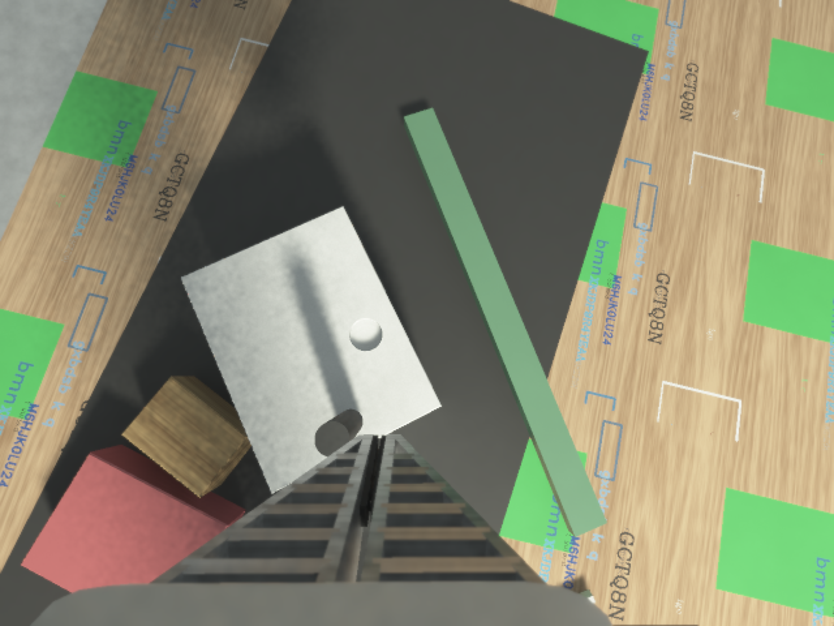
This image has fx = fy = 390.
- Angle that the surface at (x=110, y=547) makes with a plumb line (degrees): 90
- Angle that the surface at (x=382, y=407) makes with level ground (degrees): 0
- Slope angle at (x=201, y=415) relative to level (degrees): 0
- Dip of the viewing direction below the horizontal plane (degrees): 80
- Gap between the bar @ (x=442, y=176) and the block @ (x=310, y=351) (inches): 2
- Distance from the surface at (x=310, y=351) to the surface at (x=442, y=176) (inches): 6
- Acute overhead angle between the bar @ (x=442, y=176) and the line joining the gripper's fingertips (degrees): 69
